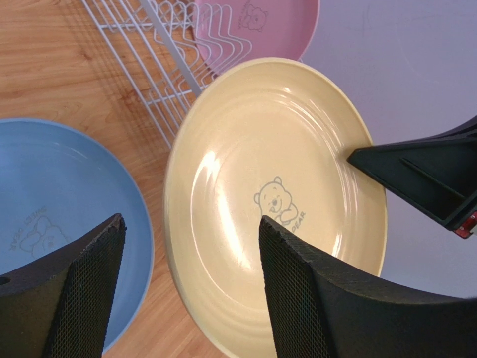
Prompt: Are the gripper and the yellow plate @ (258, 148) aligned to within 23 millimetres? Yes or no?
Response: no

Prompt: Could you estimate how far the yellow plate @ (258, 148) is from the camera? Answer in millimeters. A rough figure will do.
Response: 226 millimetres from the camera.

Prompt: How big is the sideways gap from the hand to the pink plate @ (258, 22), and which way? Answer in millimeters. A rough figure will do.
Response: Maybe 98 millimetres to the right.

